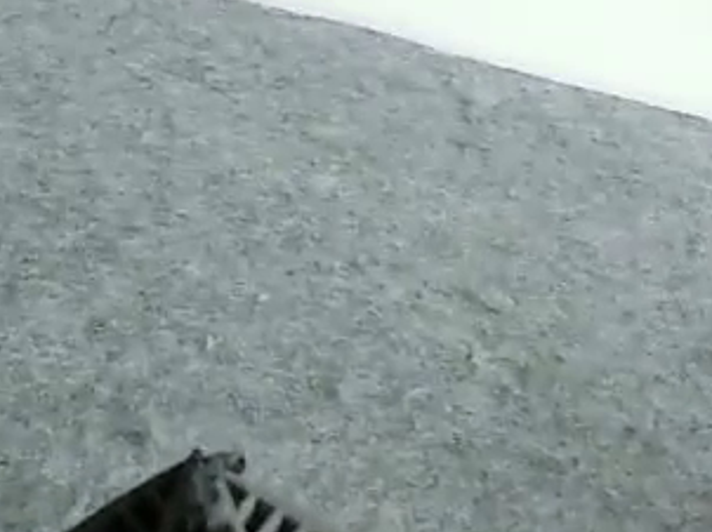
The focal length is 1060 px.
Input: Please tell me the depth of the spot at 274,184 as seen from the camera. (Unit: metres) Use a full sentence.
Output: The spot at 274,184 appears at a camera distance of 0.34 metres.
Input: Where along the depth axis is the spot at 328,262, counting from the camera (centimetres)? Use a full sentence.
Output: The spot at 328,262 lies at roughly 32 centimetres from the camera.
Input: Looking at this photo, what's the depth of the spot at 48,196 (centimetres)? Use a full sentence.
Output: In this image, the depth of the spot at 48,196 is roughly 30 centimetres.
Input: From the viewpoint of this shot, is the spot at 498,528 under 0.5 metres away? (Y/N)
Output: Y
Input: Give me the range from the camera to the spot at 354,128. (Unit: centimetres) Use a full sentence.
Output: The z-distance from the camera to the spot at 354,128 is 38 centimetres.
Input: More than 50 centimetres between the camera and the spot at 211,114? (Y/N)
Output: N
